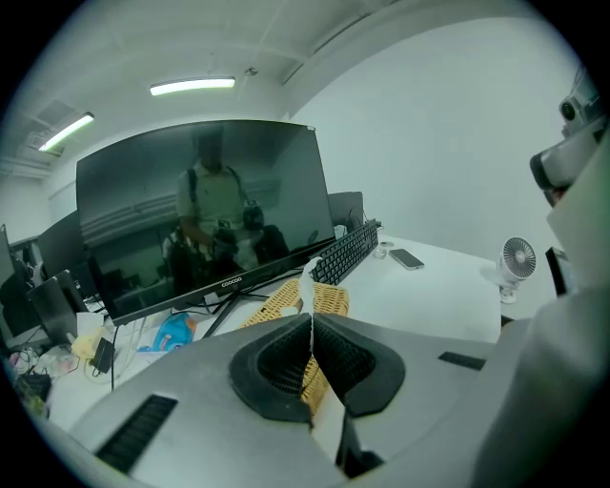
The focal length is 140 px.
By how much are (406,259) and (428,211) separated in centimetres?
28.9

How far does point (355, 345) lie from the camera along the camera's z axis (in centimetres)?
6.0

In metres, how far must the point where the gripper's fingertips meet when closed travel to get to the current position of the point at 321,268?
0.24

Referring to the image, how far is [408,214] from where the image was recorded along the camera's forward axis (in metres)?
0.62

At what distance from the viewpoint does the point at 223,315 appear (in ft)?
0.98

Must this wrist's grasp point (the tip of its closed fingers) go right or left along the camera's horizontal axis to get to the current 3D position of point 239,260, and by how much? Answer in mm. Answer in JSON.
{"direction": "left", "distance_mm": 151}

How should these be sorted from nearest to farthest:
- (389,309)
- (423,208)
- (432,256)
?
(389,309), (432,256), (423,208)

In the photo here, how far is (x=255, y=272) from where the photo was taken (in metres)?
0.31

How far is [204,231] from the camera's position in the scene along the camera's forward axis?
246mm

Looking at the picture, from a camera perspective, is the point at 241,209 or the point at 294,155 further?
the point at 294,155

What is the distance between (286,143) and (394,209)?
0.63 metres

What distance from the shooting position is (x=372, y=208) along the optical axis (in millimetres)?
797

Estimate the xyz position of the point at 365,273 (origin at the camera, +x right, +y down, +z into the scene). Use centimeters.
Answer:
(19.2, 9.9, 44.6)

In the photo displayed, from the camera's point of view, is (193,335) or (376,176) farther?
(376,176)

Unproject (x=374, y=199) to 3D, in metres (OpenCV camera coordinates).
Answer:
(0.391, -0.253, 0.774)

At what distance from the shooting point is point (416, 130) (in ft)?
1.48

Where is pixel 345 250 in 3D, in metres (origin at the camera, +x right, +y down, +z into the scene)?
(0.118, 0.022, 0.429)

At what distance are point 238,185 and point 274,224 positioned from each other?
115mm

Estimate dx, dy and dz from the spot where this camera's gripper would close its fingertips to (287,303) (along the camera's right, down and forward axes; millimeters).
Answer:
(-40, 47, 117)

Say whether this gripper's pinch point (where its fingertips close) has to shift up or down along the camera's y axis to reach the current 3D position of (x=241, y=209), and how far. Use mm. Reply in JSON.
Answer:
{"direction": "up", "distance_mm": 125}

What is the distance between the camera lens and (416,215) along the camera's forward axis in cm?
58.2

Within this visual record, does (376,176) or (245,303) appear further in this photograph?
(376,176)

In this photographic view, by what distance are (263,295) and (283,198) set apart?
0.26 meters

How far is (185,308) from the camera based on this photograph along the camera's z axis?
0.30 meters

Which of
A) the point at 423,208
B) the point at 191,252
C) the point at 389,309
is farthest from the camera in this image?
the point at 423,208

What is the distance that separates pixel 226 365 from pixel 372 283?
0.42 meters

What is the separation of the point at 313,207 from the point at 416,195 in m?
0.54
